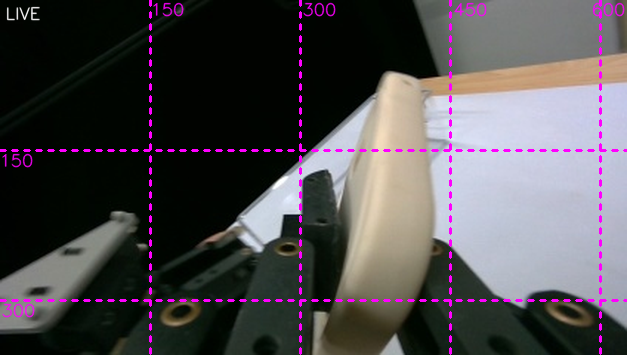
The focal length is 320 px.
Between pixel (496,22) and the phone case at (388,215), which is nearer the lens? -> the phone case at (388,215)
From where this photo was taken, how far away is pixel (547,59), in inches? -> 52.3 inches
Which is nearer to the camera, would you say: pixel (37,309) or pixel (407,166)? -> pixel (407,166)
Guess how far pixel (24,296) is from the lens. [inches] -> 5.8 inches
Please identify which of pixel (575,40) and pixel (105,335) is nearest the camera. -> pixel (105,335)
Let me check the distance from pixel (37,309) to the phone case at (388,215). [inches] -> 6.4 inches
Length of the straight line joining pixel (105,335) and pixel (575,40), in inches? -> 64.5 inches
